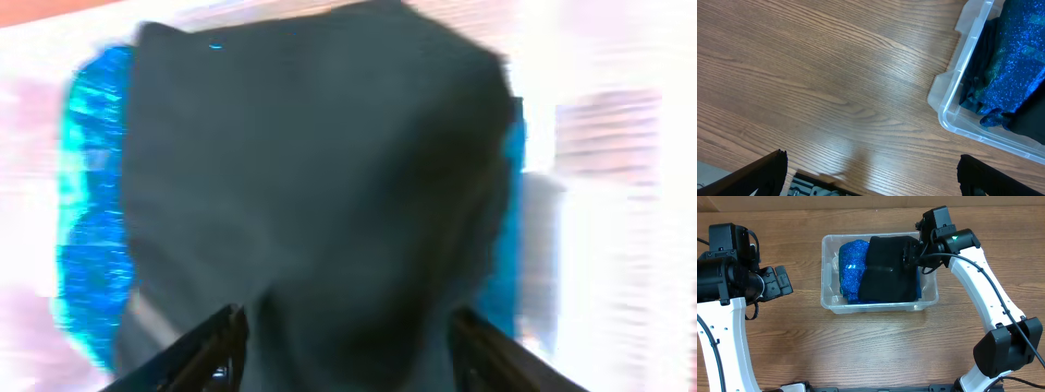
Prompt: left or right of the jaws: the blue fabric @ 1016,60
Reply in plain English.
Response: Looks like right.

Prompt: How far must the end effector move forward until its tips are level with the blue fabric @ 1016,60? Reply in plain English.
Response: Something like 19.5 centimetres.

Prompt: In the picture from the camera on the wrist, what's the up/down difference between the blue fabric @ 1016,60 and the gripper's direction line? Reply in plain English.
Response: Offset is 0.8 centimetres up.

